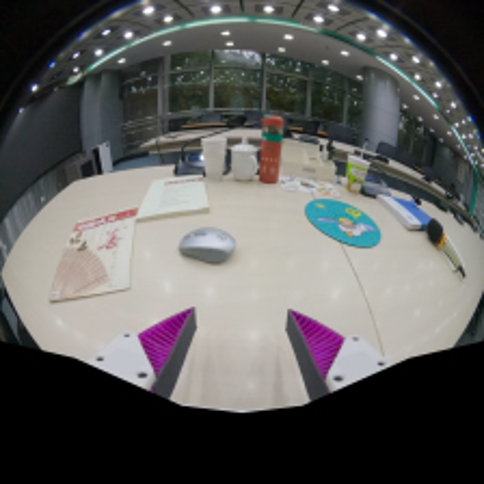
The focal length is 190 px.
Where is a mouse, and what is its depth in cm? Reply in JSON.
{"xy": [208, 245], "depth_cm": 29.8}
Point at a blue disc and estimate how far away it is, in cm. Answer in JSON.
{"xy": [344, 223], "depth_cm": 42.2}
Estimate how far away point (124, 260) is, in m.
0.298
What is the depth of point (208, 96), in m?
3.722
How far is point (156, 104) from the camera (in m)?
3.565
